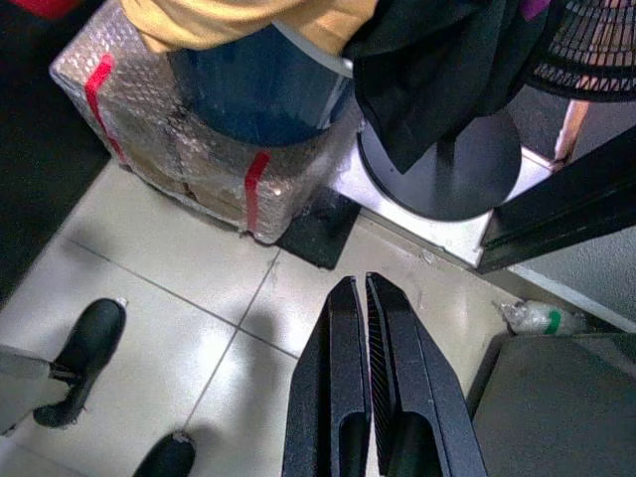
Depth-wise, which is further back, pixel [396, 372] or pixel [309, 129]? Tell me briefly.
Answer: Pixel [309, 129] is further.
How far from pixel [309, 129] is pixel [63, 121] in centimetres? Tell me briefly.
Answer: Roughly 35.9 cm.
Need depth of pixel [63, 121] from the camera. Give it in centimetres. Tell me briefly.
Answer: Roughly 56.0 cm.
Pixel [532, 241] closer than 30 cm to the lens? Yes or no?
Answer: no
Between pixel [396, 372] and pixel [618, 65], how far is it in centimetres? Tell me briefly.
Answer: It's about 48.3 cm.
how far away is pixel [618, 65] from the camera in this shot
Give it in centimetres. Tell me briefly.
Answer: It's roughly 40.6 cm from the lens.
How much distance lies between pixel [290, 194] and pixel [532, 241], point to point in centimetres? Tell me briefly.
Answer: Straight line: 37.1 cm.
Please tell me the depth of pixel [248, 203] as seen from the camera. Give it in centimetres. Tell me briefly.
Answer: Around 53.2 cm.
